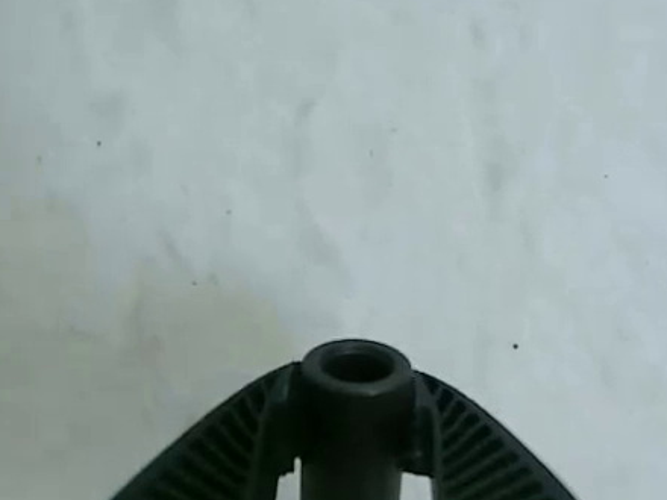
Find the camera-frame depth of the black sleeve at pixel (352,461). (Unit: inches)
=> 4.6 inches
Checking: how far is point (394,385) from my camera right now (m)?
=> 0.116 meters
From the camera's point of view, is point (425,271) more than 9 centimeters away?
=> yes
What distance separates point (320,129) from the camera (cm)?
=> 16.9 centimeters
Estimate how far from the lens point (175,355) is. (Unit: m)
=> 0.163 meters
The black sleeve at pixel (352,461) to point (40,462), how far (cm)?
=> 8.2 centimeters
